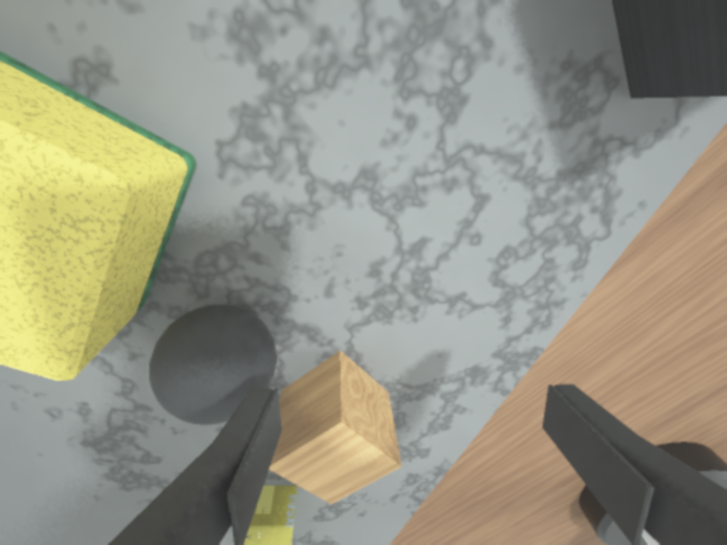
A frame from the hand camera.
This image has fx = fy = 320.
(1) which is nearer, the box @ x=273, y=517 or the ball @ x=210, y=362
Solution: the ball
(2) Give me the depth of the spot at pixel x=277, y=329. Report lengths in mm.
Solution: 131mm
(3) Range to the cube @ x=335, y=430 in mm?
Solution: 109mm
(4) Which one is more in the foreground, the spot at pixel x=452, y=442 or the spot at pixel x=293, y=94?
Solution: the spot at pixel x=293, y=94
